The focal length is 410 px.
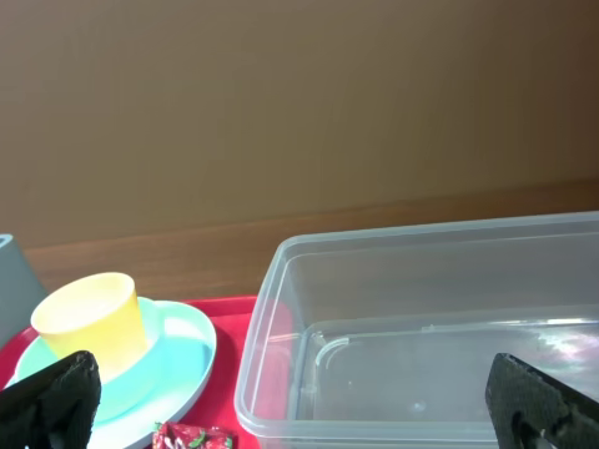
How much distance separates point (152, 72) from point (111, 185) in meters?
0.19

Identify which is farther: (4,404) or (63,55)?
(63,55)

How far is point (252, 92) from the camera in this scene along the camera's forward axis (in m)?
0.55

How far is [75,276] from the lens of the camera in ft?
1.82

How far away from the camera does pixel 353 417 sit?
292 mm

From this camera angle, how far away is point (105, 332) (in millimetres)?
292

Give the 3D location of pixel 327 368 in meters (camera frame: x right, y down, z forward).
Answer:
(0.023, 0.120, 0.337)

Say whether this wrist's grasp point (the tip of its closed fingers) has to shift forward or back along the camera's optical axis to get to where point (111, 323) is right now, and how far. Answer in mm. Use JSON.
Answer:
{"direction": "forward", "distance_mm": 199}

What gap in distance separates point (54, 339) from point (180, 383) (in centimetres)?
10.4

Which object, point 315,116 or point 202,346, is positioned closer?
point 202,346

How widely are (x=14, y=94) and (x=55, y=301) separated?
402 millimetres

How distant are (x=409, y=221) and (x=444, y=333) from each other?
0.24 meters

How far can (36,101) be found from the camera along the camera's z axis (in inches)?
22.20

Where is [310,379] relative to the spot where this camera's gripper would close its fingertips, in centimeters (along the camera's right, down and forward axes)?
(1.0, 9.1, 23.3)

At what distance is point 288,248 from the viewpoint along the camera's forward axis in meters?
0.33

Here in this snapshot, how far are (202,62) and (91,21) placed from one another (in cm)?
15.1

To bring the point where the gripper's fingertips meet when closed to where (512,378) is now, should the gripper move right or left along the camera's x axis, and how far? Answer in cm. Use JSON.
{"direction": "right", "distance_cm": 4.7}

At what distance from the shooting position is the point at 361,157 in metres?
0.58

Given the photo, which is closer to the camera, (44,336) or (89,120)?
(44,336)

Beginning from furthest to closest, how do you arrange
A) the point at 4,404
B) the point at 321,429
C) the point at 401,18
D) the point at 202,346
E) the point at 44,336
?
1. the point at 401,18
2. the point at 202,346
3. the point at 44,336
4. the point at 321,429
5. the point at 4,404

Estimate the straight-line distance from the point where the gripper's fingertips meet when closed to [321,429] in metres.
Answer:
0.10

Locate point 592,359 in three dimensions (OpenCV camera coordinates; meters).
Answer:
(0.218, 0.101, 0.302)

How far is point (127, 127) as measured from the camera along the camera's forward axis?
1.890ft

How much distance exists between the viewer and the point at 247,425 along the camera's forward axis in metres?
0.18

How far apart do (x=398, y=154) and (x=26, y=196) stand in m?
0.58

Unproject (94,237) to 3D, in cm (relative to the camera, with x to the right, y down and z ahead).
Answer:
(-33.8, 2.1, 65.9)

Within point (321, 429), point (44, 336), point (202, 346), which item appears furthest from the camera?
point (202, 346)
